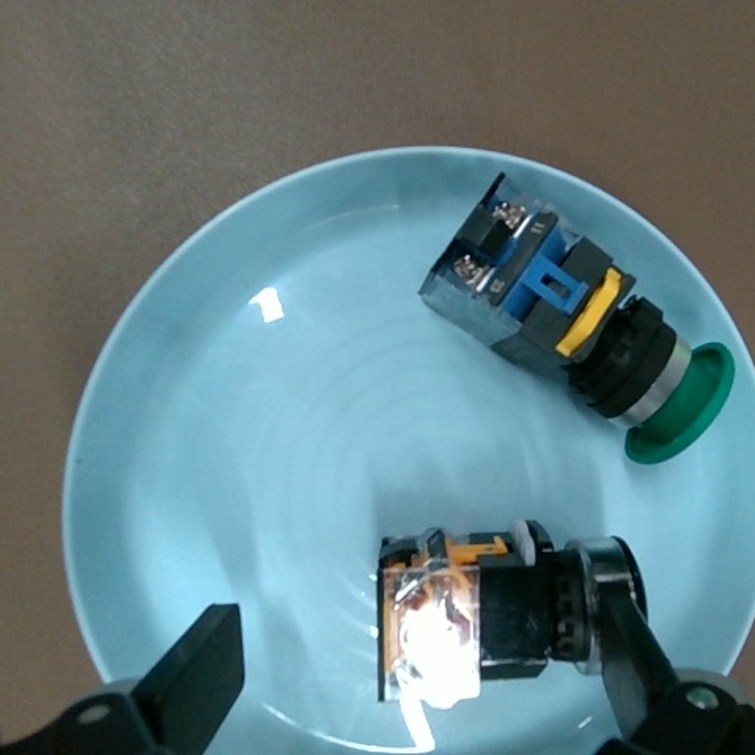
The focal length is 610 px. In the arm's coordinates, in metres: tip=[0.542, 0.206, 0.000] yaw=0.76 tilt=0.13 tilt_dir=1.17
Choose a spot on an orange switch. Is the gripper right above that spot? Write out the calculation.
Orange switch: pixel (483, 618)
Spot straight below the gripper: (426, 614)
Gap right in the image ≈ 0.013 m
Gap up in the image ≈ 0.005 m
Image right, in the arm's axes = (cos(yaw), sin(yaw)) = (cos(0.76), sin(0.76)) = (0.725, 0.689)
Image up, in the arm's axes = (-sin(yaw), cos(yaw)) = (-0.689, 0.725)
Move = gap right × image right + gap up × image up = 0.013 × (0.725, 0.689) + 0.005 × (-0.689, 0.725) = (0.006, 0.013) m
Goal = tip + move = (0.542, 0.206) + (0.006, 0.013) = (0.548, 0.219) m
Length of the move = √(0.006² + 0.013²) = 0.014 m
Lined up (within 0.02 m)? 0.014 < 0.02, so yes
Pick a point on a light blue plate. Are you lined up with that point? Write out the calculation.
Light blue plate: pixel (194, 409)
Spot straight below the gripper: (426, 614)
Gap right in the image ≈ -0.061 m
Gap up in the image ≈ 0.056 m
Image right, in the arm's axes = (cos(yaw), sin(yaw)) = (cos(0.76), sin(0.76)) = (0.725, 0.689)
Image up, in the arm's axes = (-sin(yaw), cos(yaw)) = (-0.689, 0.725)
Move = gap right × image right + gap up × image up = -0.061 × (0.725, 0.689) + 0.056 × (-0.689, 0.725) = (-0.083, -0.001) m
Goal = tip + move = (0.542, 0.206) + (-0.083, -0.001) = (0.459, 0.205) m
Length of the move = √((-0.083)² + (-0.001)²) = 0.083 m
Lined up (within 0.02 m)? 0.083 ≥ 0.02, so no
